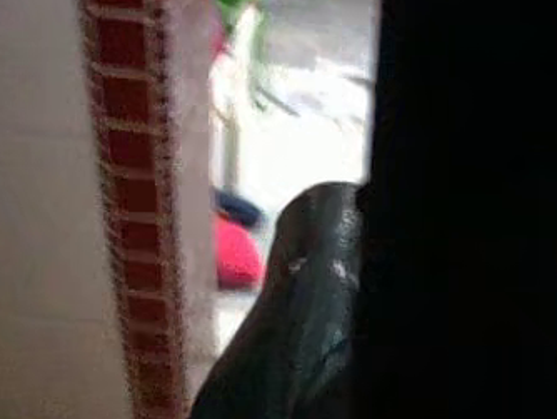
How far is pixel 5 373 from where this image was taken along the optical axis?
86.9 cm

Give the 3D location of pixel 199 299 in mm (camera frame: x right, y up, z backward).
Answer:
(-94, -108, -829)

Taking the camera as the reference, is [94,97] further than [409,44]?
Yes

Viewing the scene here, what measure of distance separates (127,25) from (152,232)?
208 mm

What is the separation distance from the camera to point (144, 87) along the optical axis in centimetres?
58.8

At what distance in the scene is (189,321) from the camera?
0.775 m

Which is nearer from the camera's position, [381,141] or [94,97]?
[381,141]

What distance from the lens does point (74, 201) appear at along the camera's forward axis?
68.1 centimetres

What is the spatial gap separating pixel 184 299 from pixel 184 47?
0.891 feet

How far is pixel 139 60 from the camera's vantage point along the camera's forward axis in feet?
1.884

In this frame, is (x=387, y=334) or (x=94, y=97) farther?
(x=94, y=97)

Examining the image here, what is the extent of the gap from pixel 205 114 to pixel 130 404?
1.227 ft

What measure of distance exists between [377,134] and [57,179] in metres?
0.655

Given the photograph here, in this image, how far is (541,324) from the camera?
52mm

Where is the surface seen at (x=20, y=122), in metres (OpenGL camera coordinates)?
(-0.232, 0.079, -0.643)

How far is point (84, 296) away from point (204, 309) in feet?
0.521

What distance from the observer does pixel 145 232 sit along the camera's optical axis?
68.1 cm

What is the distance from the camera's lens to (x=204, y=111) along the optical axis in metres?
0.728

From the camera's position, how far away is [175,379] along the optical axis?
31.66 inches

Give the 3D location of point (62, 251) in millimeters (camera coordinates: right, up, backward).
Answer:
(-221, -43, -725)

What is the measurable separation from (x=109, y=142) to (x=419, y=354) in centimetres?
59.8
